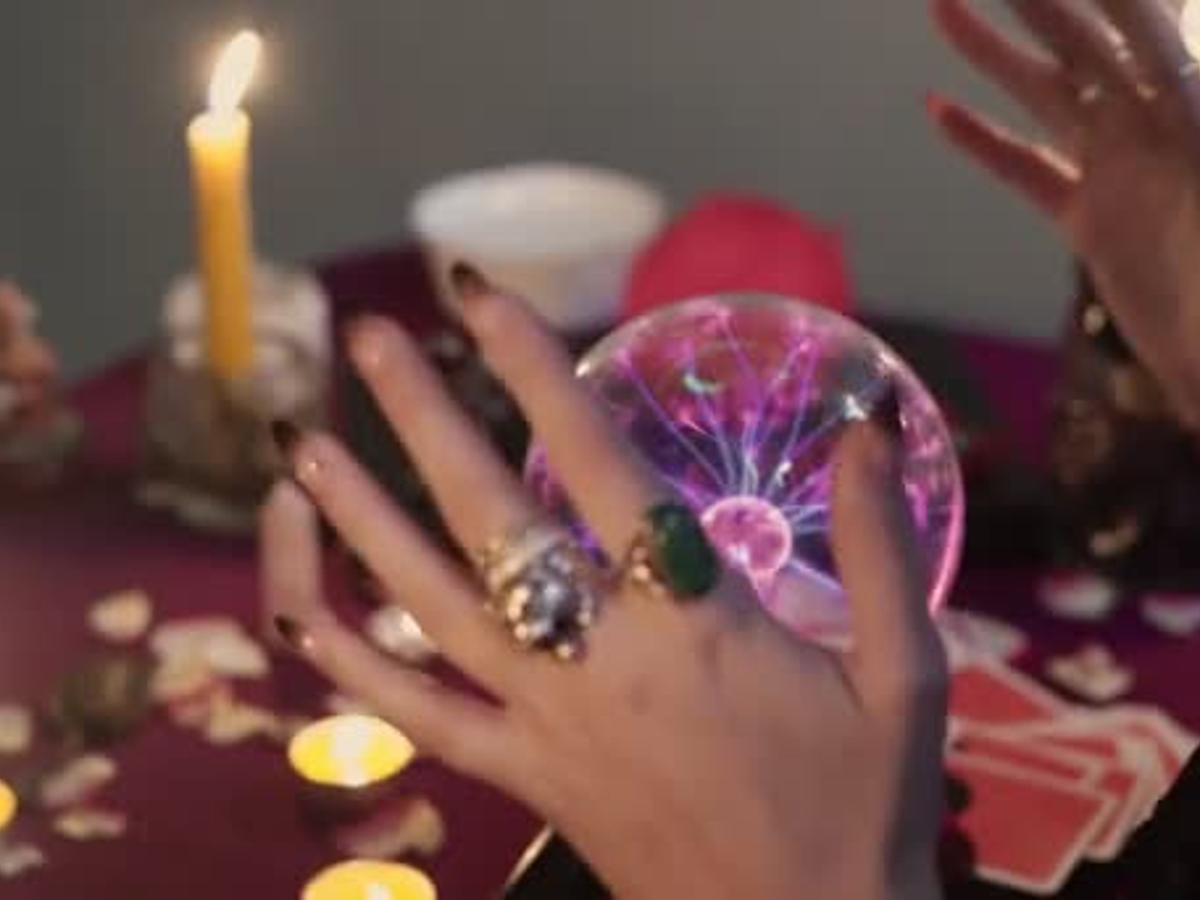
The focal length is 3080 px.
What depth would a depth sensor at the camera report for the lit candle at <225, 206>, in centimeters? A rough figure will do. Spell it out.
One hundred forty-five centimetres.

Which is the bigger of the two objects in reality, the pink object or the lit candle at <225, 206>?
The lit candle.

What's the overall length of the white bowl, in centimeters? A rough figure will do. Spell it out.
Thirteen centimetres.

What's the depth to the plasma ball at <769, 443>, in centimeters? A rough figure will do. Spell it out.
One hundred fifteen centimetres.

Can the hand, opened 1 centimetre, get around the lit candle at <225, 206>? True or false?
False.

